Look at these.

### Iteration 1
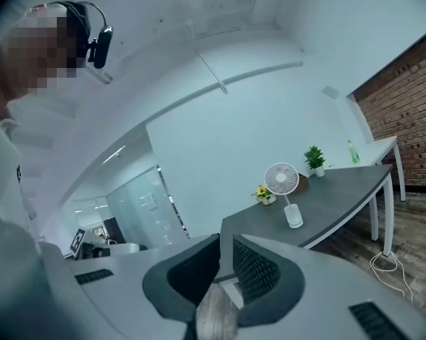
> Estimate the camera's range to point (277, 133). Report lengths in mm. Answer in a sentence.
In this image, the depth of point (277, 133) is roughly 1136 mm.
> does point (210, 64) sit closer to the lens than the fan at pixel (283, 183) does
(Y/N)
N

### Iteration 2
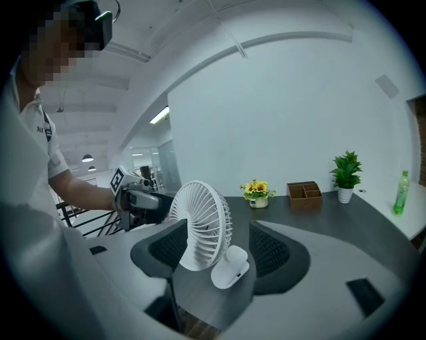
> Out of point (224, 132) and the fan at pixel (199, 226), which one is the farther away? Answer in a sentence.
Looking at point (224, 132) and the fan at pixel (199, 226), the one further back is point (224, 132).
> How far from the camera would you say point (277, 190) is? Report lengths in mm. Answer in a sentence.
The depth of point (277, 190) is 688 mm.
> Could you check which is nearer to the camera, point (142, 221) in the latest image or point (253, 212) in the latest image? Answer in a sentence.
Weighing point (142, 221) in the latest image against point (253, 212) in the latest image for camera distance, the nearer is point (142, 221) in the latest image.
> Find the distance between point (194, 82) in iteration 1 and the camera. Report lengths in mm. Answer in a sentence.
The depth of point (194, 82) in iteration 1 is 1258 mm.
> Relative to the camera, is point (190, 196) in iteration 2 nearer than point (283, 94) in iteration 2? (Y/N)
Y
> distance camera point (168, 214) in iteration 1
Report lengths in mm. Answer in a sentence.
In camera coordinates, point (168, 214) in iteration 1 has a depth of 3209 mm.
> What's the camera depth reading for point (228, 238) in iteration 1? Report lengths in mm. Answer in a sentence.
Looking through the camera, point (228, 238) in iteration 1 is about 713 mm away.
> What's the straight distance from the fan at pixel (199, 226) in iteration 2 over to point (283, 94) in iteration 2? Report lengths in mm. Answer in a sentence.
Taking depth into account, the fan at pixel (199, 226) in iteration 2 and point (283, 94) in iteration 2 are 891 mm apart.
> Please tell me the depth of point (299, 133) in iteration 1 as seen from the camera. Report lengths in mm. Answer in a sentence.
Along the camera's viewing axis, point (299, 133) in iteration 1 is 1097 mm out.
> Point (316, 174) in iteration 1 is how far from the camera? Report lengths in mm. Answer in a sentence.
The photo places point (316, 174) in iteration 1 at a depth of 912 mm.
